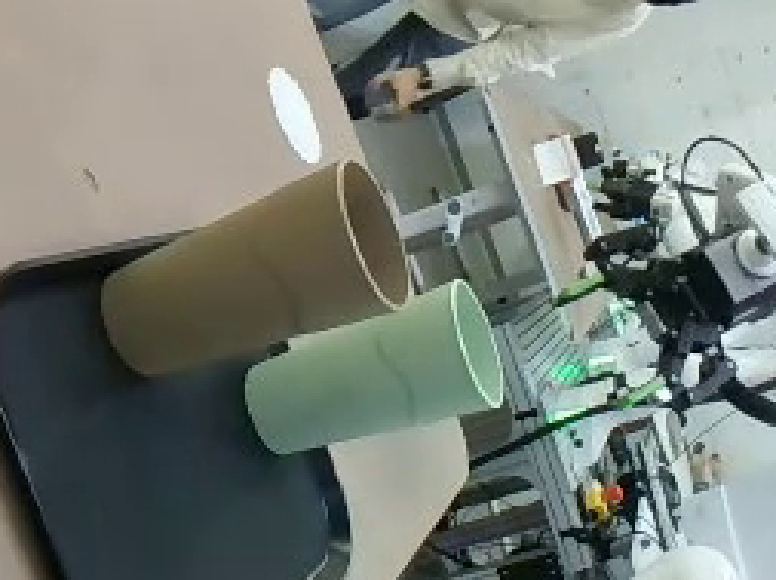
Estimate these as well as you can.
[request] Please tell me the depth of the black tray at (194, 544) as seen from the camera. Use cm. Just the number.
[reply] 63.9
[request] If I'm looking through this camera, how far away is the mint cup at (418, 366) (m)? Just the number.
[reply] 0.683
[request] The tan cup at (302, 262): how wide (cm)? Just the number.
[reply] 6.9
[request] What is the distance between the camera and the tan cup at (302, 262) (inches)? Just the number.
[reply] 21.7
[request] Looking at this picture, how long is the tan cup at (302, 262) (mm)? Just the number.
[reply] 169
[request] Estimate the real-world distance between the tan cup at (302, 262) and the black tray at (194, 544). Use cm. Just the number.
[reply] 18.7
